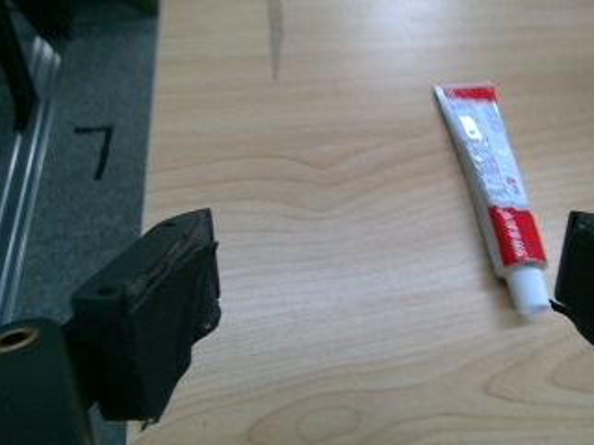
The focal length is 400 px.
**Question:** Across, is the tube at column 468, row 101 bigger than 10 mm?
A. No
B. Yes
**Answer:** B. Yes

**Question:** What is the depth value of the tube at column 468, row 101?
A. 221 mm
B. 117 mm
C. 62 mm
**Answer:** A. 221 mm

